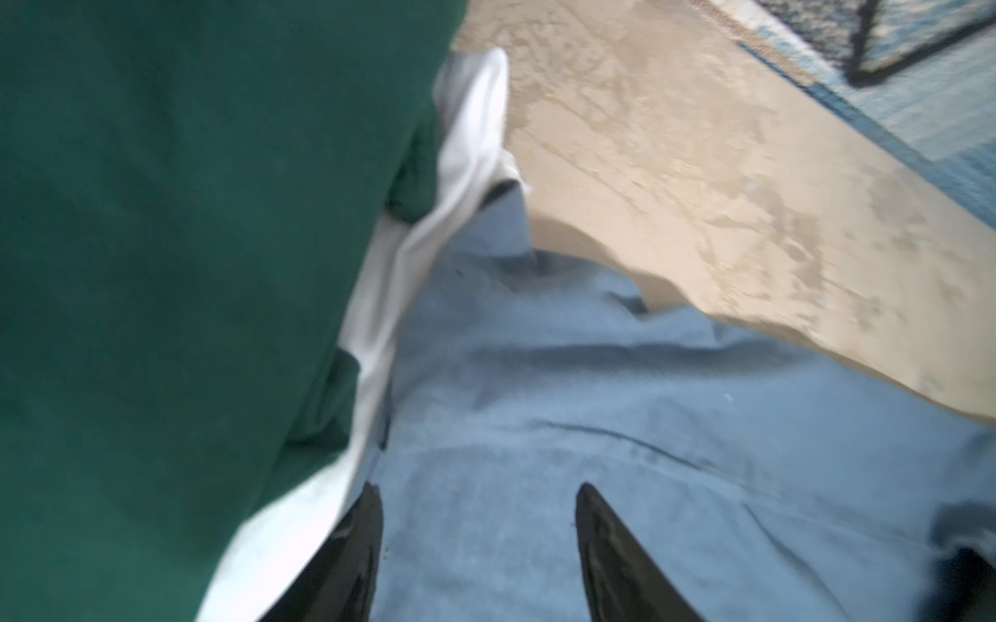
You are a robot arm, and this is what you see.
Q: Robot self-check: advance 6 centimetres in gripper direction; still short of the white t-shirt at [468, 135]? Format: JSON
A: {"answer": true}
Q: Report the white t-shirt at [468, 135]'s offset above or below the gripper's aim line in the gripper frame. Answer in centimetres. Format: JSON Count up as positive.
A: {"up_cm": 8}
